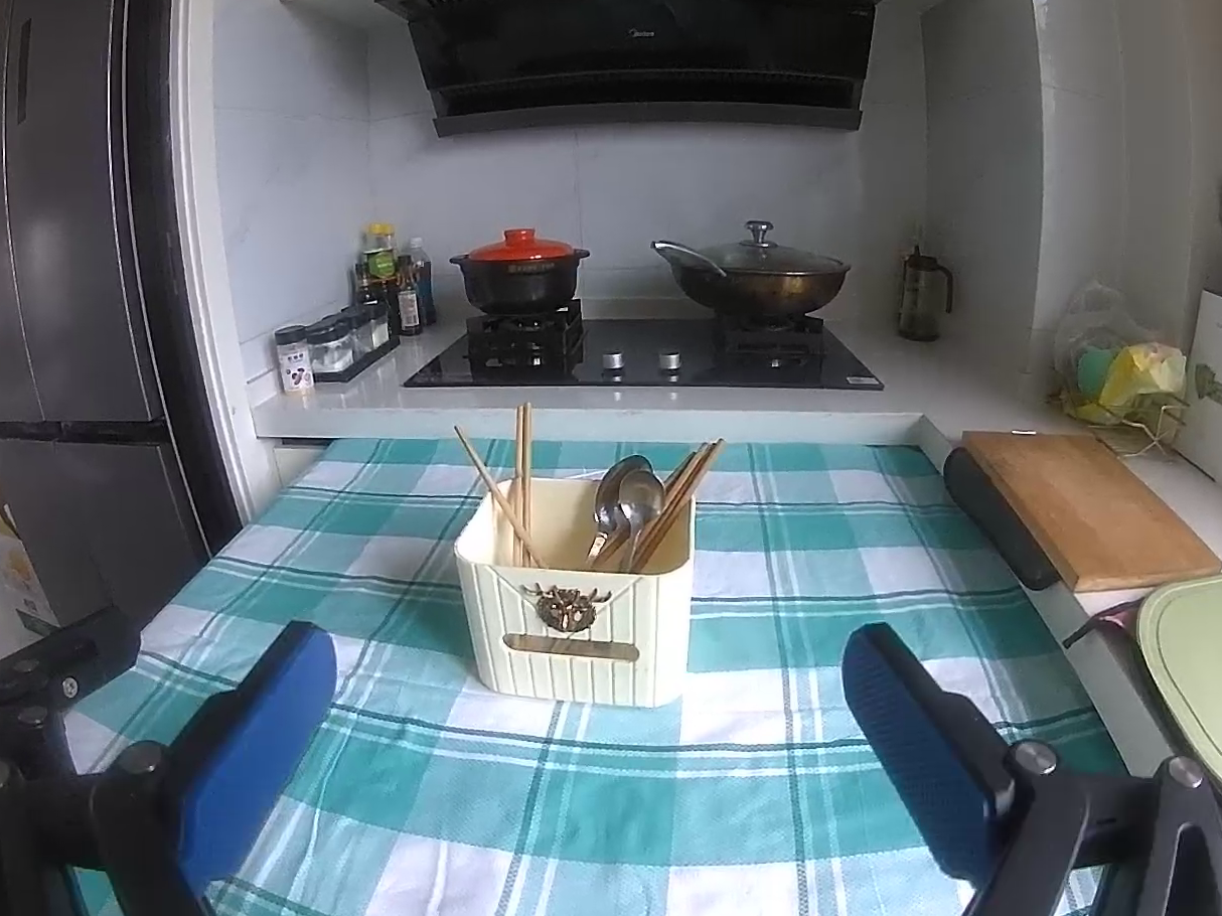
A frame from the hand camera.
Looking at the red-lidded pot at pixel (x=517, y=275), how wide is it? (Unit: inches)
8.2 inches
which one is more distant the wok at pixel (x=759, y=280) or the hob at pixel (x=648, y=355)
The hob
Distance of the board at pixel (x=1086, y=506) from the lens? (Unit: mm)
479 millimetres
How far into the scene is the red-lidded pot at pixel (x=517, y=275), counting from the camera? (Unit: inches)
40.5 inches
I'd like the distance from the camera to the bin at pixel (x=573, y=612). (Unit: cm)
39.9 centimetres
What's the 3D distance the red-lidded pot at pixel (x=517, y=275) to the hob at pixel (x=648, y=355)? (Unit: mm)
264 millimetres
